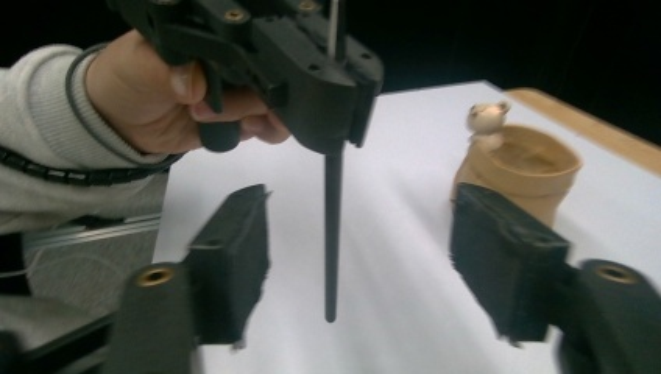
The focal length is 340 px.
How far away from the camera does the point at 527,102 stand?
0.56 m

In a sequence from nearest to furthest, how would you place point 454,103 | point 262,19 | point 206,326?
point 206,326 < point 262,19 < point 454,103

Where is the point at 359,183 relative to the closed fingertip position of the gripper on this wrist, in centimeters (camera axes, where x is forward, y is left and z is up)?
(24.1, -2.2, 1.0)

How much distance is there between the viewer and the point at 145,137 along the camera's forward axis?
8.25 inches

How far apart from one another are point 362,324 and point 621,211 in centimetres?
27.1

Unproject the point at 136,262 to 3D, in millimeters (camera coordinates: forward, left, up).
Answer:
(1160, 666, -261)

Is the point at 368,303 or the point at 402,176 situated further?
the point at 402,176

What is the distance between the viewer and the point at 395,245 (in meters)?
0.28

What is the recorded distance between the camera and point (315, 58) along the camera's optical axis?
0.09 metres

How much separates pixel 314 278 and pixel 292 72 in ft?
0.65

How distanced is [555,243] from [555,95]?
152.3cm

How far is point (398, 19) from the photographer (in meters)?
1.04

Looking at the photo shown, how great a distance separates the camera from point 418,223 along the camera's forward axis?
303 mm

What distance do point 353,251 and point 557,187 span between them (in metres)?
0.15

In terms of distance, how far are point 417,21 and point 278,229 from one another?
999mm

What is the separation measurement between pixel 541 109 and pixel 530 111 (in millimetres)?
60

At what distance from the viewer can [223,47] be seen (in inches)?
3.96

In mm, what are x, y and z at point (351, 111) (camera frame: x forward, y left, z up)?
(85, -5, 19)

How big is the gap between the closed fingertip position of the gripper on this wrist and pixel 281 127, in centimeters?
9.6

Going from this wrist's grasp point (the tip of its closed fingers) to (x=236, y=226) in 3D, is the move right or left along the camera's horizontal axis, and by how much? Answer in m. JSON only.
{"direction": "left", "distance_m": 0.030}

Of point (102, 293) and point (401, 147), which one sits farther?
point (102, 293)

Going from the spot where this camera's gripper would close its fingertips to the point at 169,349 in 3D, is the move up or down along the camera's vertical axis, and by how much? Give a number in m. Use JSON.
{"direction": "down", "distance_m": 0.017}

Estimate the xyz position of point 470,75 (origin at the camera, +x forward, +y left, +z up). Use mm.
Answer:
(1260, -523, 416)

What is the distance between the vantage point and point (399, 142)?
0.42 m

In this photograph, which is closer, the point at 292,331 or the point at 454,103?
the point at 292,331

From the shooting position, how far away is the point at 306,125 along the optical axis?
90 millimetres

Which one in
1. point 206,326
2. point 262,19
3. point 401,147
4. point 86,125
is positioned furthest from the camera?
point 401,147
